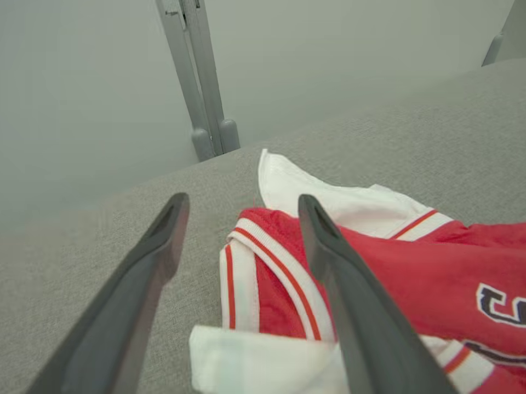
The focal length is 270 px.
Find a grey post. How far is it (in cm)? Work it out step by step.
Position in the image: (200, 82)
Edges: (178, 80), (216, 70)
Span in pixels = sqrt((216 - 178)^2 + (80 - 70)^2) = 39 px
Physical span ≈ 7.6 cm
Distance from the camera = focal length * physical span / span in pixels = 270 * 7.6 / 39 = 52.6 cm
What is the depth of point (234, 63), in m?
0.534
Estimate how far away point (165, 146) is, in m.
0.590
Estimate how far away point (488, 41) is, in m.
0.769
